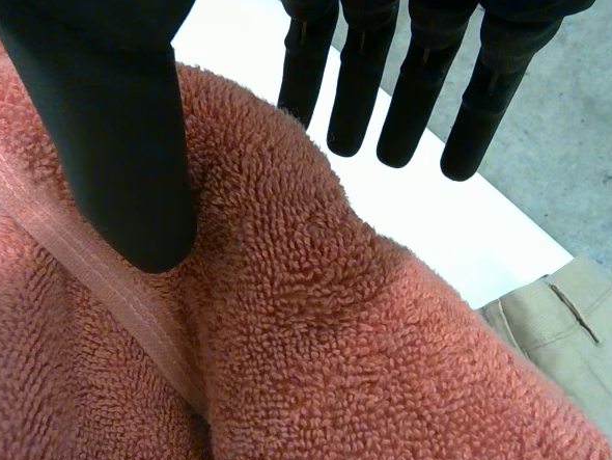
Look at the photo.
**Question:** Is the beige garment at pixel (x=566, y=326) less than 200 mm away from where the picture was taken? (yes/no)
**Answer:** No.

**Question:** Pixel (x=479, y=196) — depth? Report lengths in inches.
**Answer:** 21

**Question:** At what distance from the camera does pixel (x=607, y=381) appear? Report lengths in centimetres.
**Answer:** 25

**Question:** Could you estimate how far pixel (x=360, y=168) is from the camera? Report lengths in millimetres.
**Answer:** 419

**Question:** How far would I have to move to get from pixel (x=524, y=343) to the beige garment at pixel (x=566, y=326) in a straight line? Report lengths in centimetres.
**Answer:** 3

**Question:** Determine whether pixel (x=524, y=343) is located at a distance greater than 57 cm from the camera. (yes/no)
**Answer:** No.

